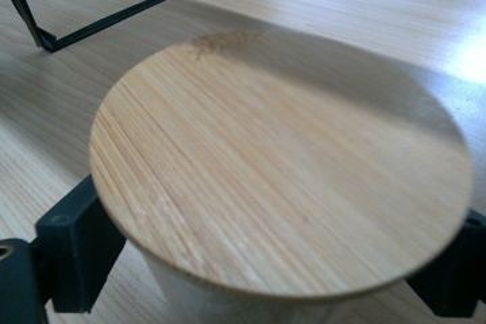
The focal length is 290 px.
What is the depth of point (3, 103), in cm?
20.1
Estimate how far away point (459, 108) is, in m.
0.188
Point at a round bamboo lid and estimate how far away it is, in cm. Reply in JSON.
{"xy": [280, 162], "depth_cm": 4.8}
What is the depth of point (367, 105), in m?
0.053
